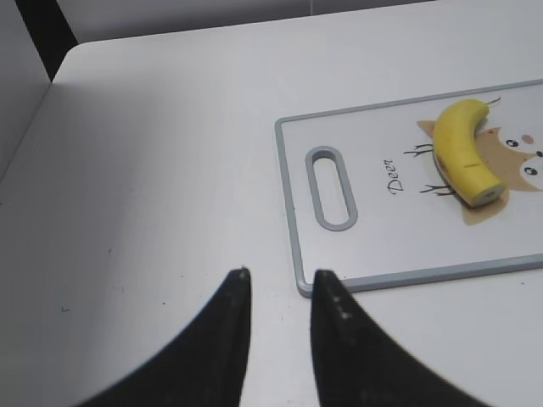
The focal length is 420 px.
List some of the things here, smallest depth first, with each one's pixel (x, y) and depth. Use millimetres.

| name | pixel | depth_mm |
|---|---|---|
| white cutting board | [401, 235] | 377 |
| yellow banana | [457, 158] | 392 |

